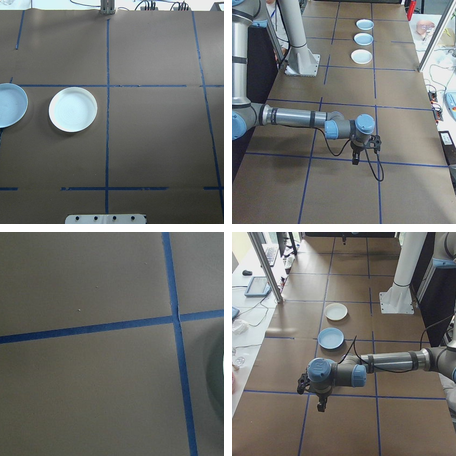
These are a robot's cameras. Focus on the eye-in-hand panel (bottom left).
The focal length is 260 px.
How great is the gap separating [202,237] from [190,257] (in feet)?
0.11

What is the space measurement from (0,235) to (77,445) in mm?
309

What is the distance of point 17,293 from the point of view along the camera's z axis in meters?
0.36

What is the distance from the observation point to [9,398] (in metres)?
0.35

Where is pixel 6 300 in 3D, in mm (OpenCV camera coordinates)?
(-144, -60, 362)

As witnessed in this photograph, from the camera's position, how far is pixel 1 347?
358mm

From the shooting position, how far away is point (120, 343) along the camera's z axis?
35.0 cm

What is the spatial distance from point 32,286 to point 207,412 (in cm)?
29.5

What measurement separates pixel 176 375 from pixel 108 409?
4.03 inches

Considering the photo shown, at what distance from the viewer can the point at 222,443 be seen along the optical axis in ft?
1.10

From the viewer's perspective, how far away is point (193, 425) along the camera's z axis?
13.30 inches

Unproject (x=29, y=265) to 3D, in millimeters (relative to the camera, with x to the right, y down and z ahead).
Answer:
(-114, -108, 363)

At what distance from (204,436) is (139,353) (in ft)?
0.47

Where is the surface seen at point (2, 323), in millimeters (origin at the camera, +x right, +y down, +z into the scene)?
(-150, -27, 360)

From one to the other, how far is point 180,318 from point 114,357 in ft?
0.35

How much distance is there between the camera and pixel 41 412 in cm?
34.9

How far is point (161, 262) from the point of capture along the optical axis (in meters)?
0.35

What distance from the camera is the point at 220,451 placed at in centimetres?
33.4
